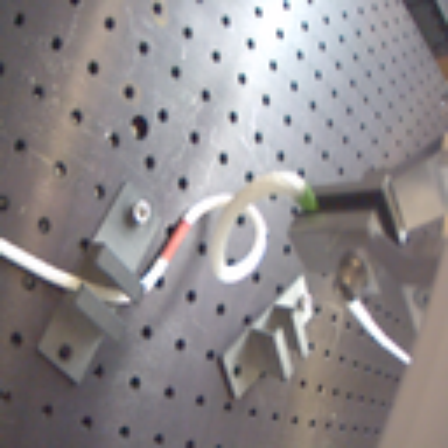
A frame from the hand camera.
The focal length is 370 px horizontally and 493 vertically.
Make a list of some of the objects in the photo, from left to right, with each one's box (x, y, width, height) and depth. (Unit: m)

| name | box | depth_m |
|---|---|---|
| white cable | [0, 238, 130, 66] | 0.166 |
| gray metal bracket | [38, 287, 84, 95] | 0.190 |
| gray metal bracket | [80, 182, 78, 119] | 0.204 |
| gray metal bracket | [220, 276, 92, 123] | 0.250 |

